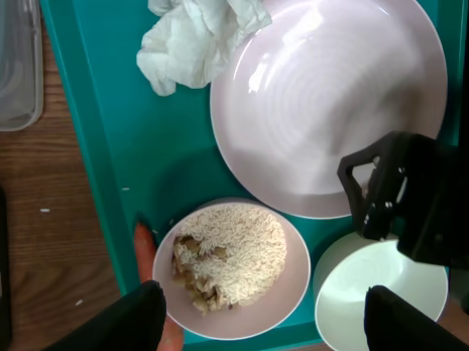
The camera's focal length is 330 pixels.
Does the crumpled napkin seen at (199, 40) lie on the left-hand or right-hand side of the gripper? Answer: left
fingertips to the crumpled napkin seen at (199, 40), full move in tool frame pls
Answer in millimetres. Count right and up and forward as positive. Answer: (-44, 61, 160)
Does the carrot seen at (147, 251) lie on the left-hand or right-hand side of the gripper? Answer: left
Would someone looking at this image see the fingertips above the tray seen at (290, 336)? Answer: yes
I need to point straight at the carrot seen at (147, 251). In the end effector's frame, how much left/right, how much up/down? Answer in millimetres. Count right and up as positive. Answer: (-96, -96)
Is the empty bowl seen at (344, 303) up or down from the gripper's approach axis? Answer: down
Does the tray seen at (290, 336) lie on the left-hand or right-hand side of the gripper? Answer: right
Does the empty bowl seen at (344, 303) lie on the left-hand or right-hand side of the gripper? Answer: right
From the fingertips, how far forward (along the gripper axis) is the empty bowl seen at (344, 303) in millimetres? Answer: 156
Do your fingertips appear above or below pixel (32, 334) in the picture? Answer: above
